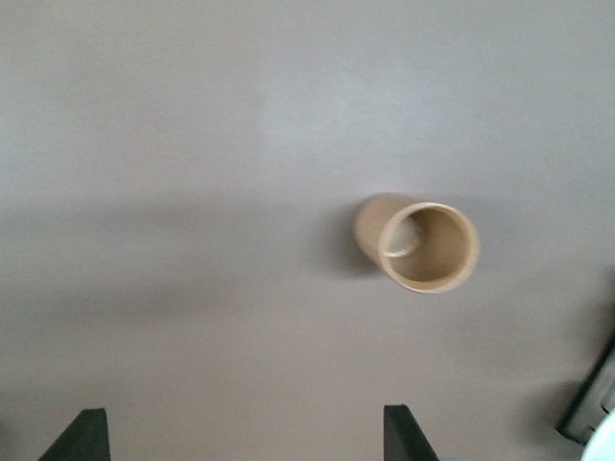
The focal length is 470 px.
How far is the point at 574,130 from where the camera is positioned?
1.747 ft

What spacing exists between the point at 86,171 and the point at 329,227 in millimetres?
271

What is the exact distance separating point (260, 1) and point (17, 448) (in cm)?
58.7

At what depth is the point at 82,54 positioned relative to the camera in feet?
1.55

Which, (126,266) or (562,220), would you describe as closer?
(126,266)

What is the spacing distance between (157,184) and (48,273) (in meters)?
0.16

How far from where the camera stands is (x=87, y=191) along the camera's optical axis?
0.49 meters

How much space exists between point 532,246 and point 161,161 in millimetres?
429

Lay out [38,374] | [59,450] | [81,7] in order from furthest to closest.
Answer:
[38,374]
[81,7]
[59,450]

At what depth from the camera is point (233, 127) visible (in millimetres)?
500

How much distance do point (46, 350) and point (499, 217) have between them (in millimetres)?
542

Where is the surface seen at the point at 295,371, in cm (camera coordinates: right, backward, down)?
(-1.5, -54.9, 16.7)

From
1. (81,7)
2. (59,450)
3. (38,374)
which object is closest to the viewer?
(59,450)

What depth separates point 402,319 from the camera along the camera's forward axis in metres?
0.55

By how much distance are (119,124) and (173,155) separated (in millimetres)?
65

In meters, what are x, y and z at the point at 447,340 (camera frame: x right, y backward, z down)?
(0.165, -0.559, 0.131)

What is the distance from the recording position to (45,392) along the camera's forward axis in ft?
1.73

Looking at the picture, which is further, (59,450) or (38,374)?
(38,374)

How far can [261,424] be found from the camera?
1.825ft

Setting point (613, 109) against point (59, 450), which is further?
point (613, 109)

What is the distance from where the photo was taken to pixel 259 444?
1.840ft

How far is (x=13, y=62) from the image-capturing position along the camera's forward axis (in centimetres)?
46.7

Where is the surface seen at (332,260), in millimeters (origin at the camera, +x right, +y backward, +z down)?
(28, -531, 34)
